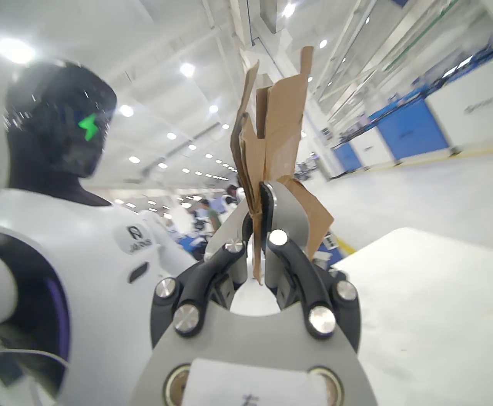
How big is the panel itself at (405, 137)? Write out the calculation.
Real size ≈ 98.7 cm
Endpoints: (388, 147), (435, 121)
Size in the image = sqrt((435 - 388)^2 + (147 - 121)^2) = 54 px
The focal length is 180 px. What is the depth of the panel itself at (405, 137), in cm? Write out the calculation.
Distance from the camera = focal length * real size / size in the image = 180 * 98.7 / 54 = 329.0 cm
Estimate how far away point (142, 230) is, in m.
0.383
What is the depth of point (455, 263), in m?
0.515
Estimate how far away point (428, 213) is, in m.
1.934
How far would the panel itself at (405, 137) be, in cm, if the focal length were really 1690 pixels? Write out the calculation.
Distance from the camera = focal length * real size / size in the image = 1690 * 98.7 / 54 = 3088.9 cm
